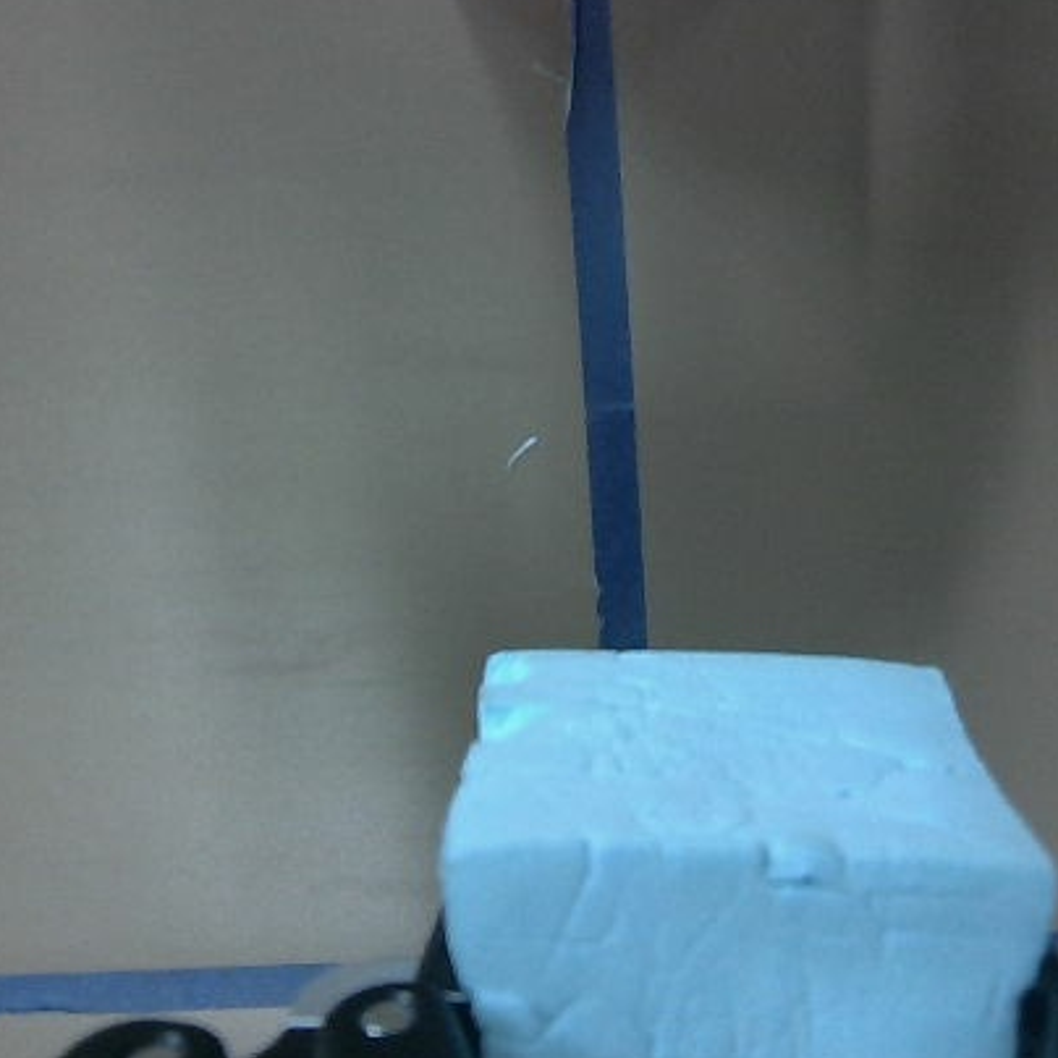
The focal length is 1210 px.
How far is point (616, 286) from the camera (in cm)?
23.6
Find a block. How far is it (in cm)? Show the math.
Location: (721, 862)
Edge pixels: (441, 862), (1051, 862)
Apparent size = 1051 - 441 = 610 px
Actual size ~ 5.8 cm
Distance = focal length * actual size / apparent size = 1210 * 5.8 / 610 = 11.5 cm
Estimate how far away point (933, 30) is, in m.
0.227
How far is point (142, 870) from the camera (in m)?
0.257
